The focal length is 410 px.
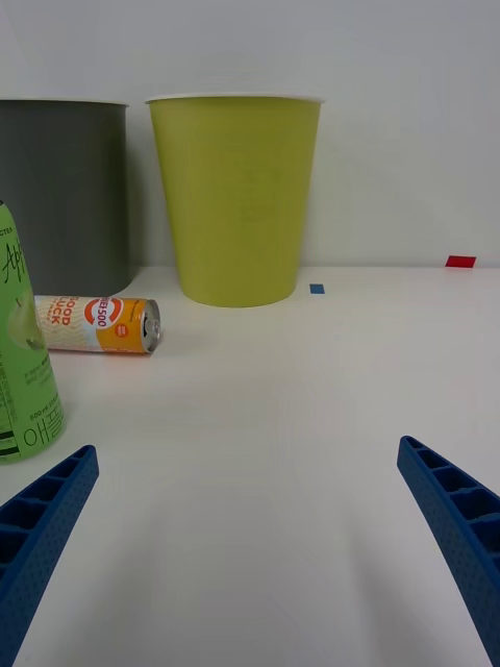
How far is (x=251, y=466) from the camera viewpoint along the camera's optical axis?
269 millimetres

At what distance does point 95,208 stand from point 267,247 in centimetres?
21.1

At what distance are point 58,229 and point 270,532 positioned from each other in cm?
41.1

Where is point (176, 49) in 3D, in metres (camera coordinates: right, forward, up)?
(-0.094, 0.529, 0.373)

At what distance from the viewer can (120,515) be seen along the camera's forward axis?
0.234 metres

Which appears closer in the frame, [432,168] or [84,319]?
[84,319]

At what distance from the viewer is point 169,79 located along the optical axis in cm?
54.5

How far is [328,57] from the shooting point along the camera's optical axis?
20.91 inches

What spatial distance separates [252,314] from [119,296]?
18.9 cm

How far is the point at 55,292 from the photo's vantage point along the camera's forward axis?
1.675 ft

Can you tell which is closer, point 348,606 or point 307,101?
point 348,606

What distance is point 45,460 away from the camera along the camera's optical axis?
273 millimetres

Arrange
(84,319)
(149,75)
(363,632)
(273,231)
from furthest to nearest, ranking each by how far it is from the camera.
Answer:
1. (149,75)
2. (273,231)
3. (84,319)
4. (363,632)

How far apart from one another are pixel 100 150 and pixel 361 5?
1.221 ft

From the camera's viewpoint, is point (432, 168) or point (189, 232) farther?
point (432, 168)

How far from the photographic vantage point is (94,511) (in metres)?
0.237

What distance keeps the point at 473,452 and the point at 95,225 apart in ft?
1.499

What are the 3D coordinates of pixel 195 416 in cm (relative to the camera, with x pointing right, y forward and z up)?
(-4.1, 31.7, -6.4)

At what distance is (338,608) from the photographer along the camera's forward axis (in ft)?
0.619

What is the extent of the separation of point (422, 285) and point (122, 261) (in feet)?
1.386

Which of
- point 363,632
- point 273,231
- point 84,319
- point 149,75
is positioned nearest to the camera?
point 363,632

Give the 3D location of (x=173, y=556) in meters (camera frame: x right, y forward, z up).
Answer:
(-0.039, 0.212, -0.116)

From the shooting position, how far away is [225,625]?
18.2cm
